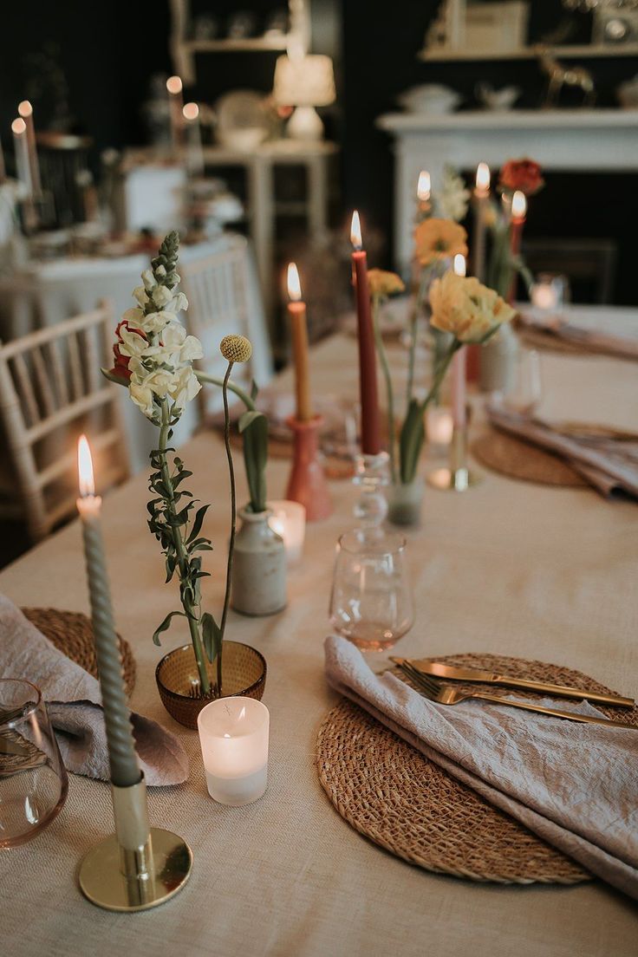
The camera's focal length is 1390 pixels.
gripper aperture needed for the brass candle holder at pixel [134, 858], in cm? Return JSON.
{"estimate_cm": 7.0}

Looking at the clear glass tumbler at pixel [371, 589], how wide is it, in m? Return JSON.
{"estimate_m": 0.069}

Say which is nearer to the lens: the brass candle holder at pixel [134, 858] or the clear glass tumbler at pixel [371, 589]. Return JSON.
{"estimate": "brass candle holder"}

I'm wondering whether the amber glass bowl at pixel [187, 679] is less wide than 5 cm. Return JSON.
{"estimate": false}

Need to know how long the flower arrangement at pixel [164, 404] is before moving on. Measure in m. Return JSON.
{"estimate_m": 0.336}

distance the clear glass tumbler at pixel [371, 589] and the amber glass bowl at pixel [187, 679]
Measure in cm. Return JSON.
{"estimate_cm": 19.1}

